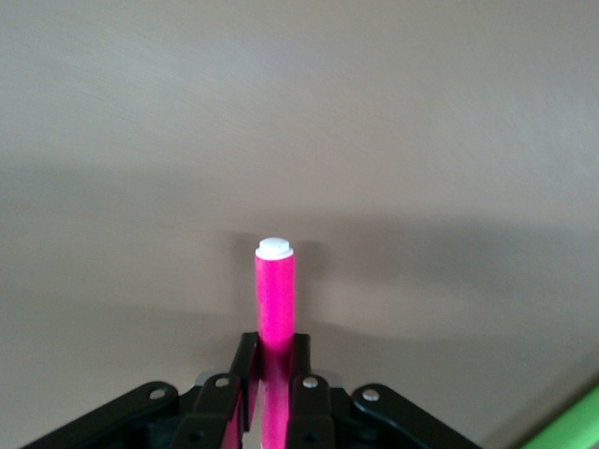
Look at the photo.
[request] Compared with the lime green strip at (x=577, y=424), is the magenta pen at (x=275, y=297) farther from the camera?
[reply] No
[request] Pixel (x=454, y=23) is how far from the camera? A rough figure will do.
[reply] About 15 cm from the camera.
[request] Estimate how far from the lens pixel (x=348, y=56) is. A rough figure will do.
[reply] Roughly 15 cm from the viewpoint.
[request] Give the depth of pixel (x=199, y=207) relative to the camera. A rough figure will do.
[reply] 17 cm or so.
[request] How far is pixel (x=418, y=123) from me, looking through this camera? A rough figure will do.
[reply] The camera is 16 cm from pixel (x=418, y=123).
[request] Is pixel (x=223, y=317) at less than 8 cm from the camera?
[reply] No
